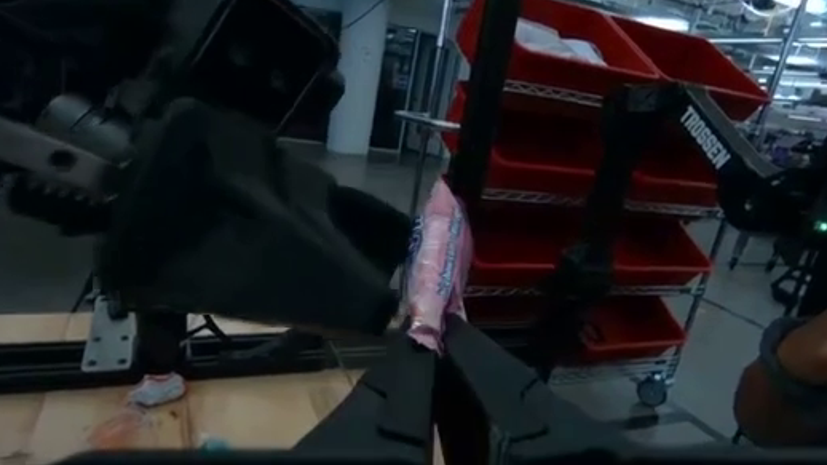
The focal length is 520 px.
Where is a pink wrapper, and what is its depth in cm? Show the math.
Position in the image: (443, 238)
Edges: (409, 263), (466, 269)
Size in pixels = sqrt((466 - 409)**2 + (269 - 263)**2) = 57 px
Physical size ~ 1.2 cm
Depth = focal length * physical size / size in pixels = 520 * 1.2 / 57 = 10.9 cm
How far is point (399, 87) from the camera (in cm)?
527.2
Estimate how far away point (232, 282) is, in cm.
13.5
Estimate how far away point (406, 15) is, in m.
5.184
